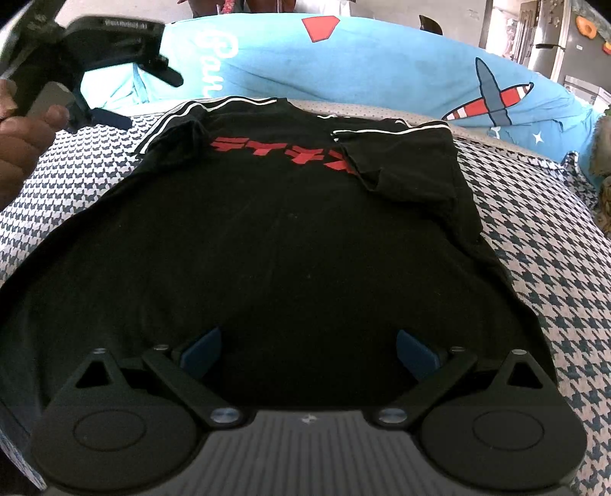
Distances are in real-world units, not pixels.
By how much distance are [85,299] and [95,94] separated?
1.783 feet

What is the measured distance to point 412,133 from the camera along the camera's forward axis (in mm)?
296

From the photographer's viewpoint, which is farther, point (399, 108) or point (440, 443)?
point (399, 108)

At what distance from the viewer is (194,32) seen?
1.111ft

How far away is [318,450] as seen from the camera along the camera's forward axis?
0.05 meters

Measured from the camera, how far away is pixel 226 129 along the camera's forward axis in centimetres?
31.0

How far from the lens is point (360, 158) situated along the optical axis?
0.837 feet

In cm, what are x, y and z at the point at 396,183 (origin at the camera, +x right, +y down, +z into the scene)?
(7.0, -6.4, 21.2)

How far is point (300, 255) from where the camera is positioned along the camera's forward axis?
0.608 feet

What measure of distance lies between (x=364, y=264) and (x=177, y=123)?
279mm

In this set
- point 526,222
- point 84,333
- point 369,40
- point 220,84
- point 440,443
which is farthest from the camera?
point 220,84

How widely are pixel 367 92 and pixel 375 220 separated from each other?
28.9 centimetres

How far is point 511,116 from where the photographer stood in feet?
1.12

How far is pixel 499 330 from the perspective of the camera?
14.3 cm

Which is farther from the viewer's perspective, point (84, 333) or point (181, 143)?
point (181, 143)

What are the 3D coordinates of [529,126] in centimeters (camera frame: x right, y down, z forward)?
(38.9, -24.1, 34.1)

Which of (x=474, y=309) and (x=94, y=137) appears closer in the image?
(x=474, y=309)

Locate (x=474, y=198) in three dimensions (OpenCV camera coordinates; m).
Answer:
(0.168, -0.066, 0.246)

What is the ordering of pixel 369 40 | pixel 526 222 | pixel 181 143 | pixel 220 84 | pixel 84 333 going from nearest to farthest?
pixel 84 333 < pixel 526 222 < pixel 181 143 < pixel 369 40 < pixel 220 84

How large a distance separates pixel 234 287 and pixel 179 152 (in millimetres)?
193

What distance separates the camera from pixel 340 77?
369mm

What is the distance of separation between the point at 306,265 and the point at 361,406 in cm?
9.2

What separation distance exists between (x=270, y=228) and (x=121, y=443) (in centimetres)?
17.4
